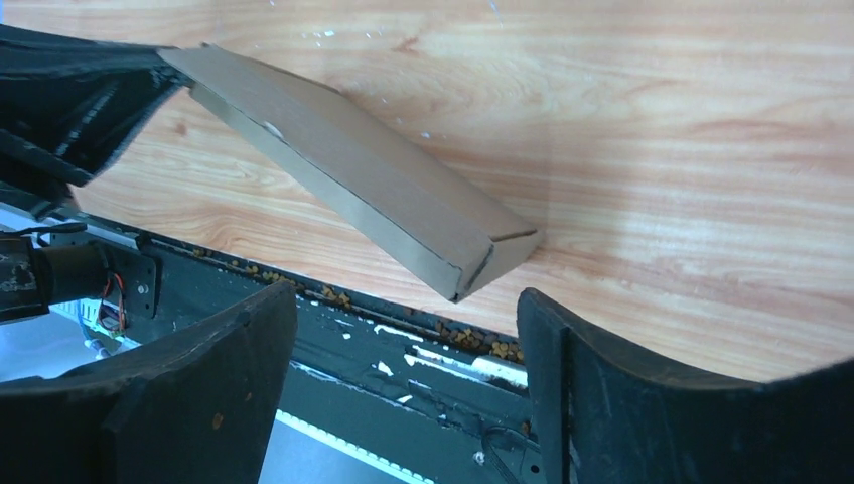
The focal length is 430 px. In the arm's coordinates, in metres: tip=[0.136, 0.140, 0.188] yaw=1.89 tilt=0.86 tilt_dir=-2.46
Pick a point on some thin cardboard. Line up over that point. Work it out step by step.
Thin cardboard: at (443, 227)
Where the gripper would land: (436, 277)
Offset right in the picture ≈ -0.002 m
Offset up in the picture ≈ 0.020 m
Picture right, in the arm's axes = (cos(yaw), sin(yaw)) = (cos(1.89), sin(1.89)) = (-0.314, 0.949)
Picture up, in the arm's axes = (-sin(yaw), cos(yaw)) = (-0.949, -0.314)
Move = offset right · picture right + offset up · picture up = -0.002 · (-0.314, 0.949) + 0.020 · (-0.949, -0.314) = (-0.018, -0.008) m
Goal = tip + move = (0.136, 0.140) + (-0.018, -0.008) = (0.118, 0.132) m
Distance to move = √((-0.018)² + (-0.008)²) = 0.01970 m
Lined up before moving (within 0.02 m)? 0.01970 < 0.02, so yes
